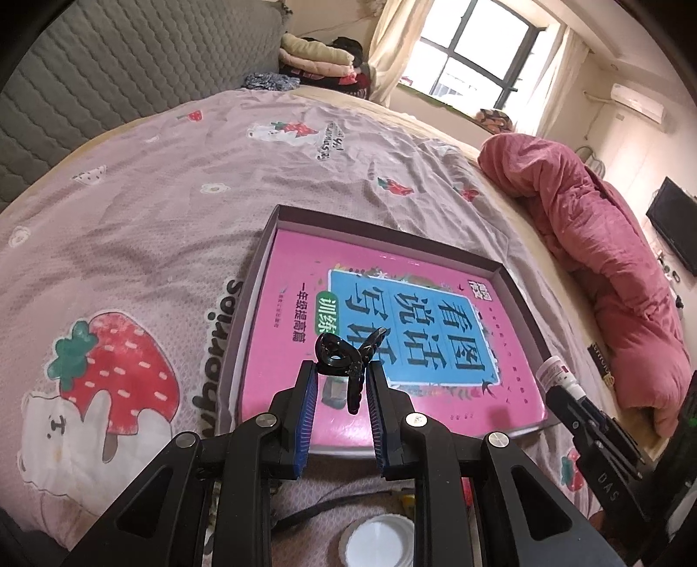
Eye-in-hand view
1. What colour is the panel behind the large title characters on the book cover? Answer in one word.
Blue
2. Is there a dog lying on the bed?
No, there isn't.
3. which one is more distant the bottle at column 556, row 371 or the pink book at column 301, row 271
the pink book
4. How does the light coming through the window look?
Very bright, nearly washed out.
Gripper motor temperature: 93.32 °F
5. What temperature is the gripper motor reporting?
The gripper motor is reporting 93.32 °F.
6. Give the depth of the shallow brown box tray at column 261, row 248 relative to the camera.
roughly 21.5 cm
